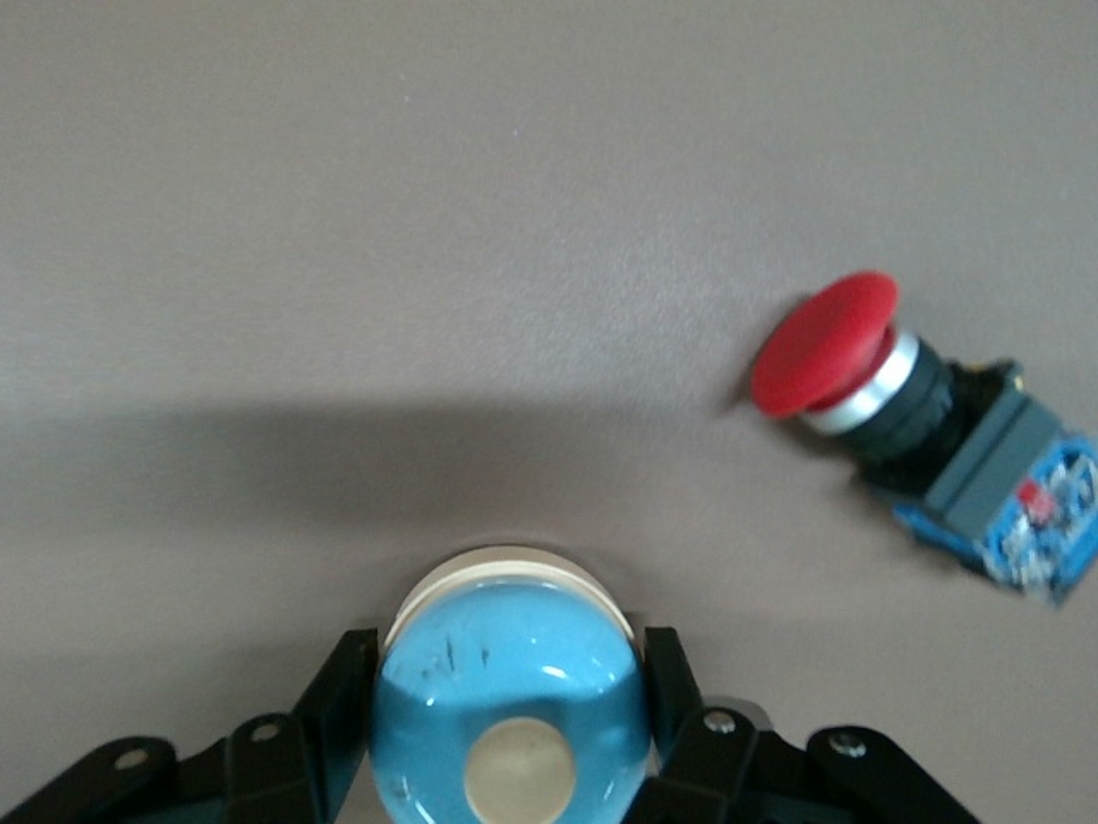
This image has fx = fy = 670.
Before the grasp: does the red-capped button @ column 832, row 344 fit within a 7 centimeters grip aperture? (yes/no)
Yes

